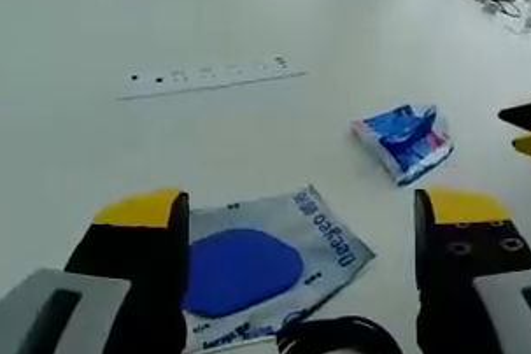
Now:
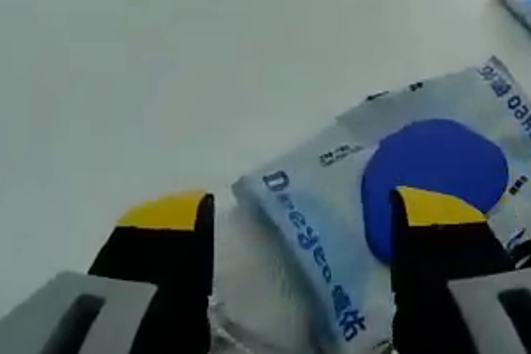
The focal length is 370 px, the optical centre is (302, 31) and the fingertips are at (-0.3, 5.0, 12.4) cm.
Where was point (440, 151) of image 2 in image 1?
[243, 250]
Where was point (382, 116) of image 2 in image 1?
[202, 224]
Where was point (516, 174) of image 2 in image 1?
[311, 271]
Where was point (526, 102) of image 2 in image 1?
[331, 219]
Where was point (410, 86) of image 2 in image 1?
[228, 206]
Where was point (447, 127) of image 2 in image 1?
[256, 235]
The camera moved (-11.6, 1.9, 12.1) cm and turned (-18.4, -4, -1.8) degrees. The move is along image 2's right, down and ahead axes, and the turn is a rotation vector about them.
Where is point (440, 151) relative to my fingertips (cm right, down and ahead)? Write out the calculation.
In image 1: (243, 250)
Lens distortion: too large to triangulate
Estimated depth ≈ 20.0 cm
Right of the camera ≈ 8.2 cm
Down from the camera ≈ 7.1 cm
Offset = (right, down, depth) − fingertips = (8.2, 7.1, 20.0) − (-0.3, 5.0, 12.4) = (8.5, 2.1, 7.6) cm
Between the fingers? no
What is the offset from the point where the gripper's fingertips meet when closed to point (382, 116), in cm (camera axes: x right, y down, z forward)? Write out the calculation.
In image 1: (202, 224)
Lens distortion: too large to triangulate
Estimated depth ≈ 20.5 cm
Right of the camera ≈ 4.6 cm
Down from the camera ≈ 4.9 cm
Offset = (right, down, depth) − fingertips = (4.6, 4.9, 20.5) − (-0.3, 5.0, 12.4) = (4.9, -0.1, 8.1) cm
Between the fingers? no
